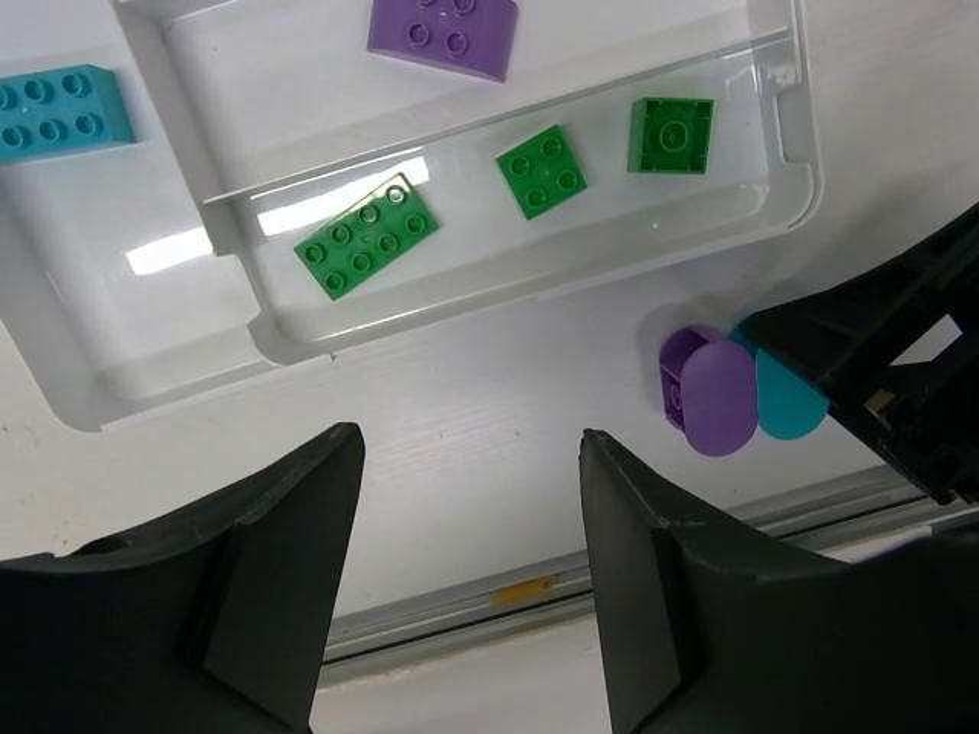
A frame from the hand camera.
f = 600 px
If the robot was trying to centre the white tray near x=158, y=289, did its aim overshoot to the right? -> Yes.
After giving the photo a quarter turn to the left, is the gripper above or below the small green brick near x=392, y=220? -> Above.
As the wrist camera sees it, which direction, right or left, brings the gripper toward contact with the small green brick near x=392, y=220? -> Left.
